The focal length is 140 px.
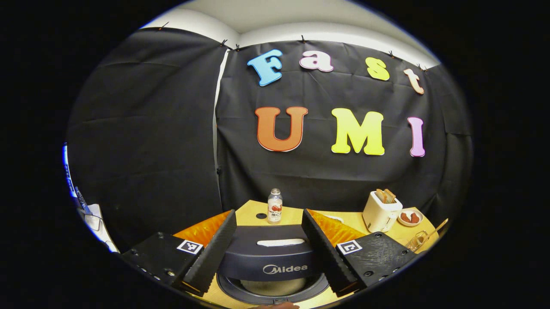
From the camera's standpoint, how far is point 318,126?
2.273 feet

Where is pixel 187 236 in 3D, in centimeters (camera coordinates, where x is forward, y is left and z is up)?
(7.5, 7.0, -7.4)

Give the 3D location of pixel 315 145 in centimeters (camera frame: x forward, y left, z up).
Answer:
(70.5, -21.5, 5.8)

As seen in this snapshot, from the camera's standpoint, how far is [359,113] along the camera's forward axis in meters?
0.62

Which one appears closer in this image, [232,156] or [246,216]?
[246,216]

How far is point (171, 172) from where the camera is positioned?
0.62 meters

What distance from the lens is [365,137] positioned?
24.68 inches

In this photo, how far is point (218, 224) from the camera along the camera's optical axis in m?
0.11

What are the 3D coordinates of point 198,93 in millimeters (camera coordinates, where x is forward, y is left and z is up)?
(675, 470, 434)

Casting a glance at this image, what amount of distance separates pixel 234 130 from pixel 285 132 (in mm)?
318

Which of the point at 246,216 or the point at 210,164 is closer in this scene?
the point at 246,216

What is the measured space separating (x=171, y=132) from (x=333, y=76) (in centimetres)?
99.7

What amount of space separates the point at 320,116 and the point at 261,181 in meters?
0.53

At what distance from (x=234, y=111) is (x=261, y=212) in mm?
691

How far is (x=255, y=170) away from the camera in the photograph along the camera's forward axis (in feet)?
2.60

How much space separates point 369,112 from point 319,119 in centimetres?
30.8

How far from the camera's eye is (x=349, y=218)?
53.0 cm

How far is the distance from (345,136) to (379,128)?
0.742ft

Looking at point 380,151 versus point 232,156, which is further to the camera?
point 232,156

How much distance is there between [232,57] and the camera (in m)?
0.76

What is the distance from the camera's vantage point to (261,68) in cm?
73.2
